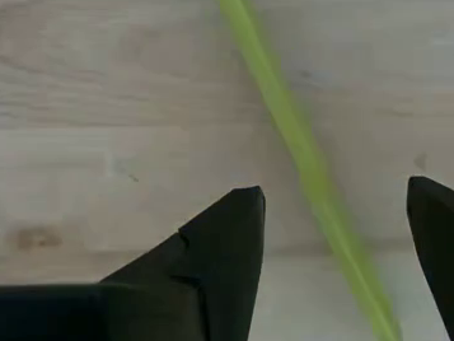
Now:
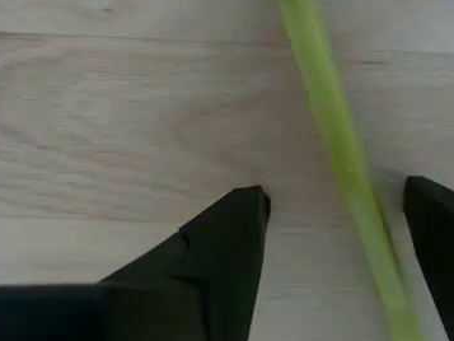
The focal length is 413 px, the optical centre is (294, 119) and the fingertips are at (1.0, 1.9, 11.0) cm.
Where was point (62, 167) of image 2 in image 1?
[50, 86]
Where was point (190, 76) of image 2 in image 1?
[141, 9]
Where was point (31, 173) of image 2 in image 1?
[26, 92]
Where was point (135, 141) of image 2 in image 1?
[105, 61]
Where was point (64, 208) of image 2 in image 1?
[55, 118]
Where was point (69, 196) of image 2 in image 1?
[58, 109]
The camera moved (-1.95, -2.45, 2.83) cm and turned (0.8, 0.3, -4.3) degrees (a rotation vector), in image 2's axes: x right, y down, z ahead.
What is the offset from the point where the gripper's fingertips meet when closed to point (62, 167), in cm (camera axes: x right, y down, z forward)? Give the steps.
In image 1: (50, 86)
Lens distortion: small
With the camera's turn undone = (50, 86) rotated by (-0.8, -0.3, 4.3) degrees = (50, 73)
Disparity in y = 73 - 167 = -94 px
Pixels from centre = 73 - 119 = -46 px
Depth = (focal length · move down - pixels from centre · move ahead) / disparity = (413 · (-2.45) - (-46) · 2.83) / (-94) = (-1011.85 - (-130.18)) / (-94) = -881.67 / (-94) = 9.4 cm
Right of the camera = (x - centre x) · depth / focal length = (62 - 294) · 9.4 / 413 = -5.3 cm
Down from the camera = (y - centre y) · depth / focal length = (167 - 119) · 9.4 / 413 = 1.1 cm
From the fingertips = (right, down, depth) - fingertips = (-5.3, 1.1, 9.4) - (1.0, 1.9, 11.0) = (-6.3, -0.8, -1.6) cm
Between the fingers? no
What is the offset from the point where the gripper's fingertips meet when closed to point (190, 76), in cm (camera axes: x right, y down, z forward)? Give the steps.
In image 1: (141, 9)
Lens distortion: small
With the camera's turn undone = (141, 9) rotated by (-0.8, -0.3, 4.3) degrees = (148, 4)
Disparity in y = 4 - 76 = -72 px
Pixels from centre = 4 - 119 = -115 px
Depth = (focal length · move down - pixels from centre · move ahead) / disparity = (413 · (-2.45) - (-115) · 2.83) / (-72) = (-1011.85 - (-325.45)) / (-72) = -686.4 / (-72) = 9.5 cm
Right of the camera = (x - centre x) · depth / focal length = (190 - 294) · 9.5 / 413 = -2.4 cm
Down from the camera = (y - centre y) · depth / focal length = (76 - 119) · 9.5 / 413 = -1.0 cm
From the fingertips = (right, down, depth) - fingertips = (-2.4, -1.0, 9.5) - (1.0, 1.9, 11.0) = (-3.4, -2.9, -1.5) cm
Between the fingers? no
